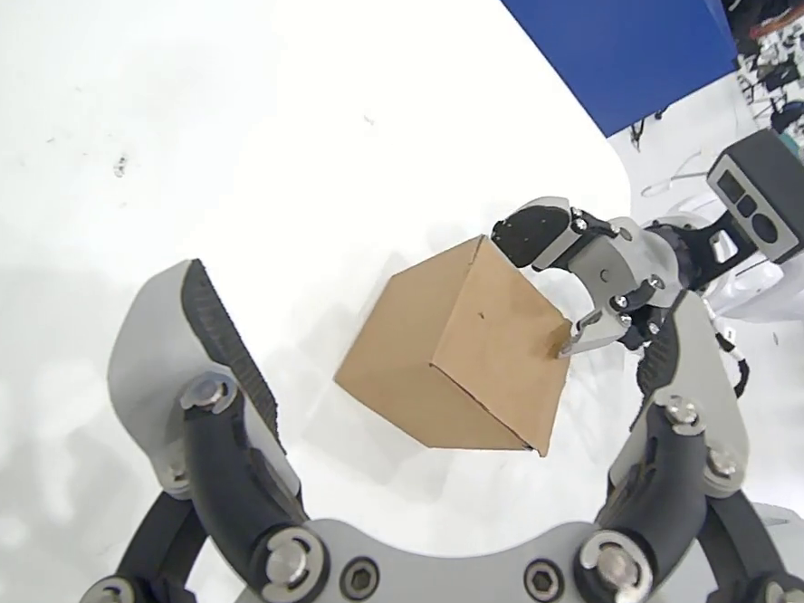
1. Would a ruler show the box located at [454, 355] as wider than 8.1 in? (yes/no)
no
2. Estimate how far from the lens the box located at [454, 355] is. Tell me briefly.
The estimated depth of the box located at [454, 355] from the camera is 7.7 in.
